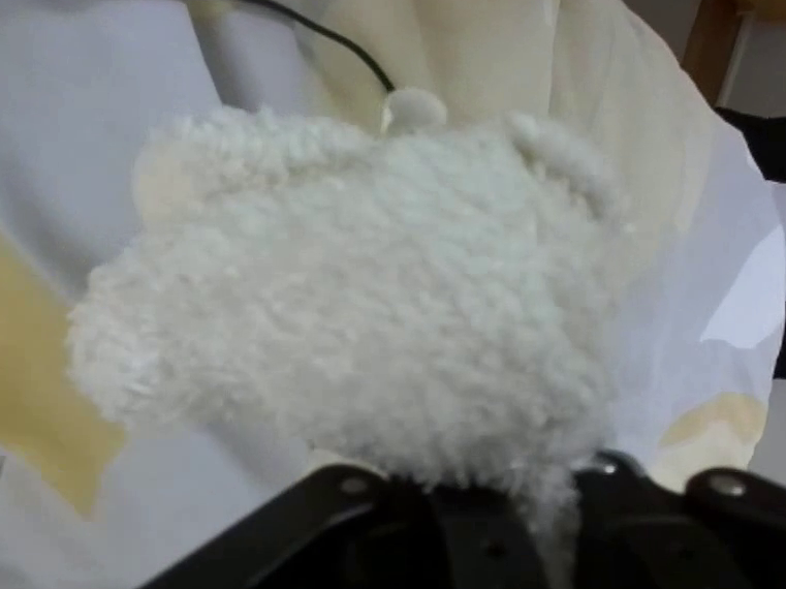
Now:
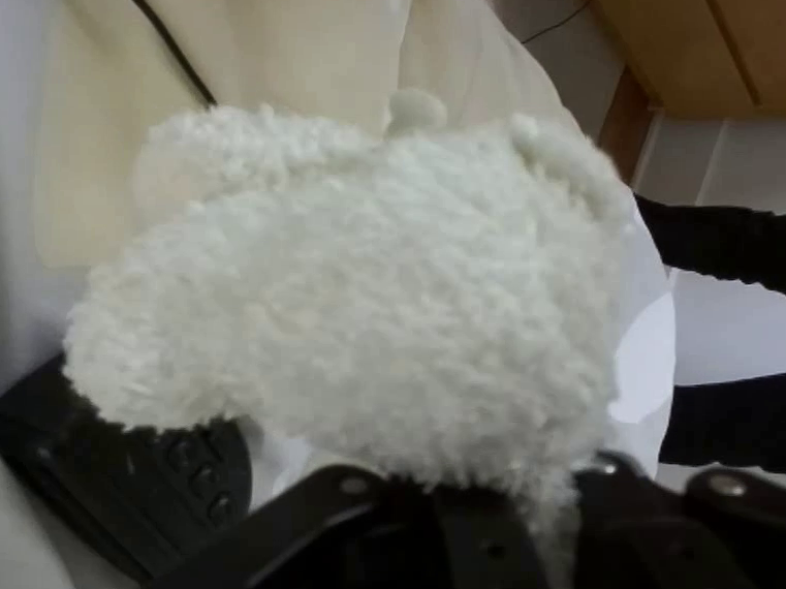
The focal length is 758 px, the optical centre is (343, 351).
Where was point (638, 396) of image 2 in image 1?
[753, 324]
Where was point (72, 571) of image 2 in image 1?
hidden
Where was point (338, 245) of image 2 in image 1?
moved
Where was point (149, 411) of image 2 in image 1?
moved
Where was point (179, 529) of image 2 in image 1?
hidden
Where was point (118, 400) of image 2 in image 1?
moved
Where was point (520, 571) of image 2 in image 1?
on the gripper
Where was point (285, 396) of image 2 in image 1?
moved
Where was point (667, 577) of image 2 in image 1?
on the gripper
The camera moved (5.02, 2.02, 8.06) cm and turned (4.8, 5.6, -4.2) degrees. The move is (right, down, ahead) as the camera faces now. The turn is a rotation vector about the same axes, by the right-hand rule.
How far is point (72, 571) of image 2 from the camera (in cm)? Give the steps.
In image 1: hidden, so can't triangulate
Depth ≈ 25.7 cm
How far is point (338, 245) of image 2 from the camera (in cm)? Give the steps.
In image 1: it moved, so can't triangulate
Depth ≈ 12.2 cm
